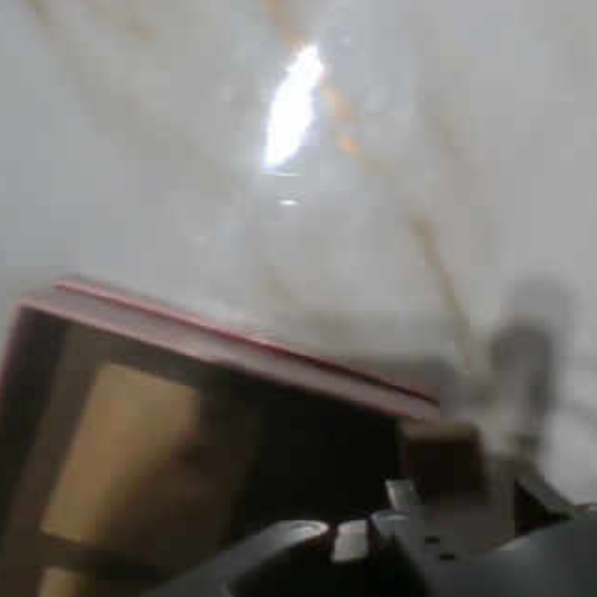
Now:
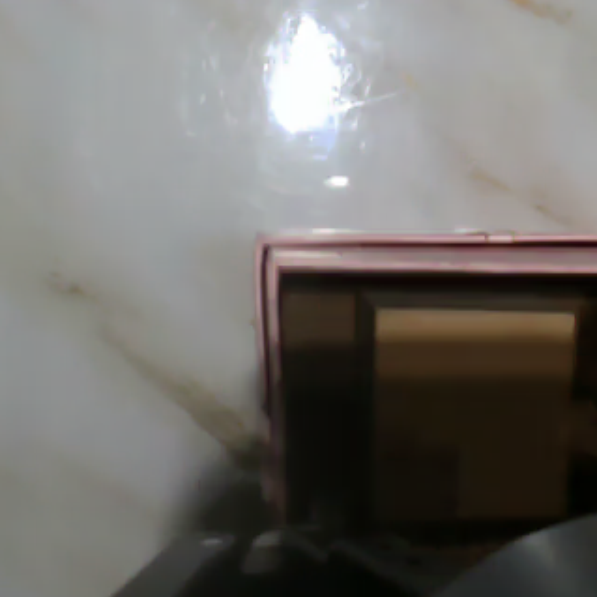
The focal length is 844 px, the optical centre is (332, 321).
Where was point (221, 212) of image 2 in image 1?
[38, 259]
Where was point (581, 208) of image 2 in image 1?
[355, 337]
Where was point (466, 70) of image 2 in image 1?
[284, 195]
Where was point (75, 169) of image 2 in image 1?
out of view
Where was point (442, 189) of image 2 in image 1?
[240, 290]
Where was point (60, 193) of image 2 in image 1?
out of view
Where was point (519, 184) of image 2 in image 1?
[307, 303]
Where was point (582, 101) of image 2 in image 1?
[377, 248]
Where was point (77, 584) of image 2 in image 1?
out of view
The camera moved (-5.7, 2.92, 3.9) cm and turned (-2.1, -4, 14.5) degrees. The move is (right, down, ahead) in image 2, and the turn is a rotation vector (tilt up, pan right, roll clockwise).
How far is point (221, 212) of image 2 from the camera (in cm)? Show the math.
In image 1: (38, 259)
Lens distortion: small
Without the rotation = (38, 259) rotated by (2.1, 4, -14.5) degrees = (92, 297)
Parallax in x = 92 - 221 = -129 px
Pixels from centre = 92 - 332 = -240 px
Depth = (focal length × move right - pixels from centre × move ahead) / parallax = (844 × (-5.7) - (-240) × 3.9) / (-129) = (-4810.8 - (-936)) / (-129) = -3874.8 / (-129) = 30.0 cm
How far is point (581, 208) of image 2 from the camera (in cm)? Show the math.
In image 1: (355, 337)
Lens distortion: small
Without the rotation = (355, 337) rotated by (2.1, 4, -14.5) degrees = (413, 293)
Parallax in x = 413 - 581 = -168 px
Pixels from centre = 413 - 332 = 81 px
Depth = (focal length × move right - pixels from centre × move ahead) / parallax = (844 × (-5.7) - 81 × 3.9) / (-168) = (-4810.8 - 315.9) / (-168) = -5126.7 / (-168) = 30.5 cm
